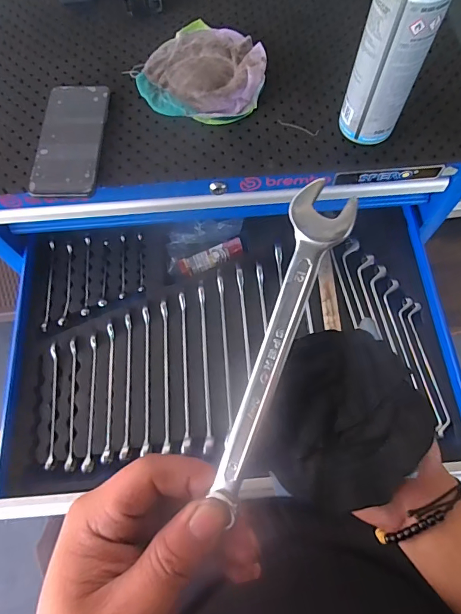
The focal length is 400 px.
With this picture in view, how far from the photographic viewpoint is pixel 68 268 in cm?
60.6

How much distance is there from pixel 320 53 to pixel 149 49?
23.0cm

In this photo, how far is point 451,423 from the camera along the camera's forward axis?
20.30 inches

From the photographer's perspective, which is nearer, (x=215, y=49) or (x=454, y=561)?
(x=454, y=561)

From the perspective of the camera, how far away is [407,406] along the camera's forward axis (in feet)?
0.994

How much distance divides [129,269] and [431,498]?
1.557 ft

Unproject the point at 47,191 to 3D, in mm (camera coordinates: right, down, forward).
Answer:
(-208, -132, 461)

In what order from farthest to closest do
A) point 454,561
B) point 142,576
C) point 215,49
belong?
point 215,49 > point 454,561 > point 142,576

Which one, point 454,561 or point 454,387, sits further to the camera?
point 454,387

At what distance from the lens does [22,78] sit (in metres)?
0.530

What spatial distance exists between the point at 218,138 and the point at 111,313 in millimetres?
277

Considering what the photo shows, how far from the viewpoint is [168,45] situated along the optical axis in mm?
538

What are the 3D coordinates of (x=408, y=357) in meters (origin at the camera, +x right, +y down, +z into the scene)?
(0.243, 0.068, 0.551)

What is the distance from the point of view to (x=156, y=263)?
1.998ft

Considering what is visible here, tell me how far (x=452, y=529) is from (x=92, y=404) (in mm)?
421

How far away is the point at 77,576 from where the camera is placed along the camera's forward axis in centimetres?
17.1

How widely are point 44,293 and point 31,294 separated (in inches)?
0.65

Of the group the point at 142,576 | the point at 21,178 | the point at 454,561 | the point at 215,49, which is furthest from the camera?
the point at 215,49

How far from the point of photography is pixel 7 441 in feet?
1.682

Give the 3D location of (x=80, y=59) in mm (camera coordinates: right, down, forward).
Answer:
(-201, -331, 541)

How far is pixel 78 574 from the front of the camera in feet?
0.561

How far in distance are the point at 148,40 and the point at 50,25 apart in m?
0.146
